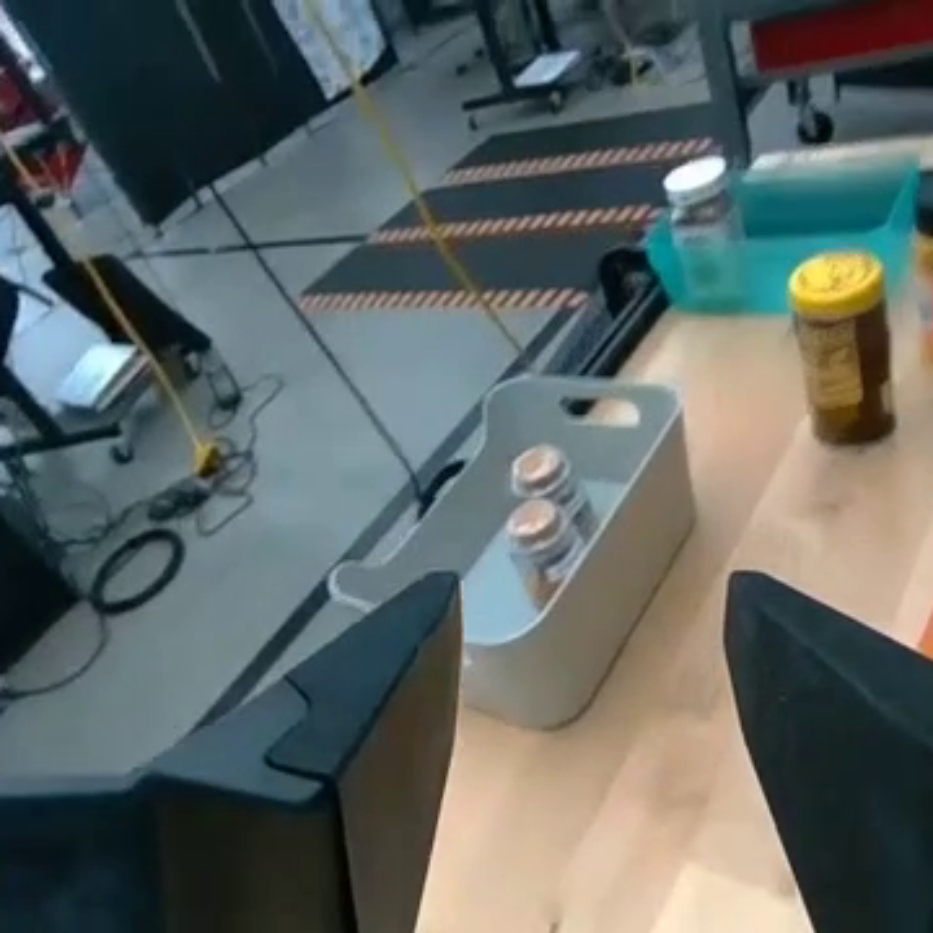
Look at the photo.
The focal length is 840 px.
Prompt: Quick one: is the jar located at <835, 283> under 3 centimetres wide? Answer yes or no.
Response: no

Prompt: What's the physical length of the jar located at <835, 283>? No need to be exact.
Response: approximately 11 centimetres

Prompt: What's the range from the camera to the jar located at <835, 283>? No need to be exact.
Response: approximately 45 centimetres

